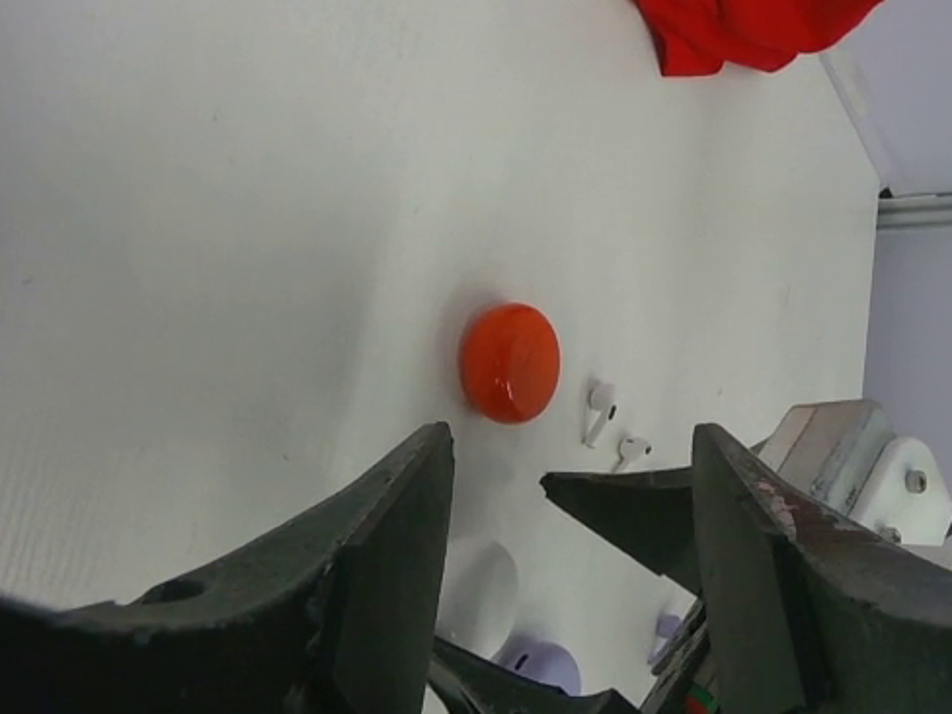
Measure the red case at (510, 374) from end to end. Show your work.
Real size ≈ 4.8 cm
Edge pixels: (510, 303), (510, 424)
Apparent size = 424 − 303 = 121 px
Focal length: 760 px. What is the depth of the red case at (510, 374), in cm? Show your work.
Depth = focal length × real size ÷ apparent size = 760 × 4.8 ÷ 121 = 30.1 cm
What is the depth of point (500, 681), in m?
0.229
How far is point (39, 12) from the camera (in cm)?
17.7
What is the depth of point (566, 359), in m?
0.361
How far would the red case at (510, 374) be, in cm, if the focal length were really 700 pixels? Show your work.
Depth = focal length × real size ÷ apparent size = 700 × 4.8 ÷ 121 = 27.8 cm
